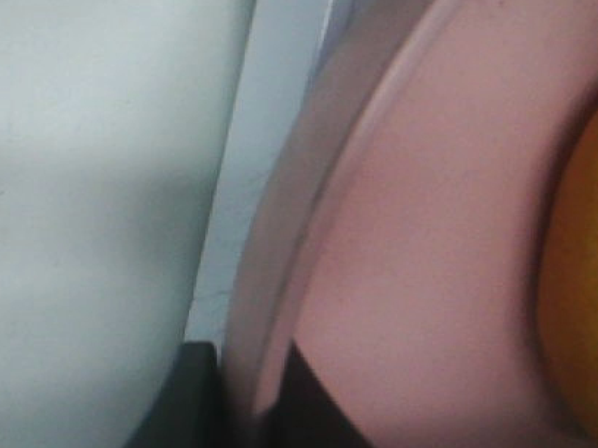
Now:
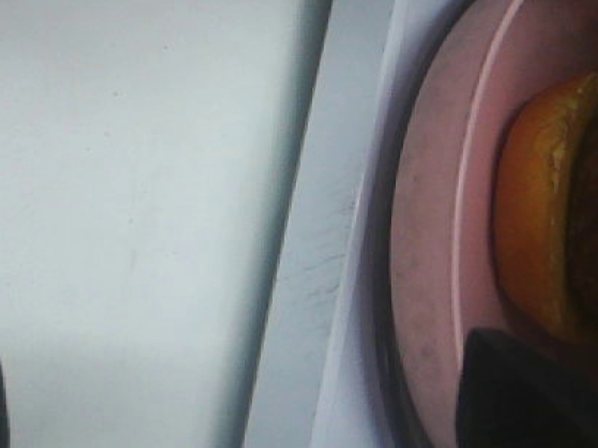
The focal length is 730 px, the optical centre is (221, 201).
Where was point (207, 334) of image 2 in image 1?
[113, 361]
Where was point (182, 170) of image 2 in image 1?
[51, 172]
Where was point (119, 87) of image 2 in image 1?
out of view
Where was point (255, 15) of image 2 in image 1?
out of view
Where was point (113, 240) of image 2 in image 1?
out of view
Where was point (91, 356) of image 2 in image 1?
out of view
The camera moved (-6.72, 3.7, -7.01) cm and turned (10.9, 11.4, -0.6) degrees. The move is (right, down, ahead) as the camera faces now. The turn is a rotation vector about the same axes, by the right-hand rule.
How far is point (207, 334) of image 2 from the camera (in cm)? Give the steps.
Same point in image 1: (113, 361)
Lens distortion: small
Corrected for the turn = (113, 361) rotated by (-10.9, -11.4, 0.6) degrees = (-58, 526)
Disparity in x = -58 - 207 = -265 px
Pixels from centre = -58 - 221 = -279 px
Depth = (focal length × move right - pixels from centre × move ahead) / disparity = (730 × (-6.72) - (-279) × (-7.01)) / (-265) = (-4905.6 - 1955.79) / (-265) = -6861.39 / (-265) = 25.9 cm
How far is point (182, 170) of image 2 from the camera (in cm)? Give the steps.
Same point in image 1: (51, 172)
Lens distortion: small
Corrected for the turn = (51, 172) rotated by (-10.9, -11.4, 0.6) degrees = (-115, 312)
Disparity in x = -115 - 182 = -297 px
Pixels from centre = -115 - 221 = -336 px
Depth = (focal length × move right - pixels from centre × move ahead) / disparity = (730 × (-6.72) - (-336) × (-7.01)) / (-297) = (-4905.6 - 2355.36) / (-297) = -7260.96 / (-297) = 24.4 cm
